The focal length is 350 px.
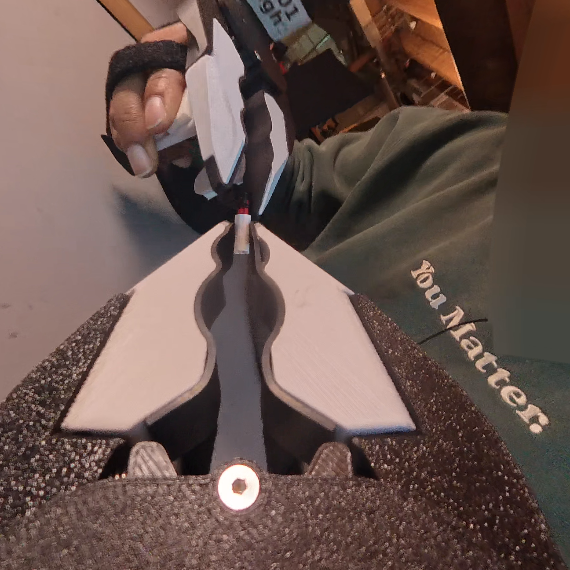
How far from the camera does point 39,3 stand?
31.9 cm

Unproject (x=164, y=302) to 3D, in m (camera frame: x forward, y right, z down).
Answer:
(0.091, -0.032, 0.004)

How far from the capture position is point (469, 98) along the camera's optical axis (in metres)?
4.610

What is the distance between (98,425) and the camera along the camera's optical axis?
2.47 inches

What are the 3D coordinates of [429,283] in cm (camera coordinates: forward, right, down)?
(29.7, 11.3, -0.3)

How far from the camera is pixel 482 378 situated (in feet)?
0.827

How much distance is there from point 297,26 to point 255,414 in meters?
0.270

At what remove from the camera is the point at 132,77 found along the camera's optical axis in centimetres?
16.6

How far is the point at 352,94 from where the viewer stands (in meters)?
1.110

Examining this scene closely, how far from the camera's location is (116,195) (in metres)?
0.263

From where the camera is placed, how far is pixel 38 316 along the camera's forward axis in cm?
15.9

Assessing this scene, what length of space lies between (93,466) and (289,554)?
1.32 inches

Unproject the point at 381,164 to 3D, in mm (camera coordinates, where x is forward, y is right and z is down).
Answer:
(385, 101, -131)

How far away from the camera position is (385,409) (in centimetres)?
7.2
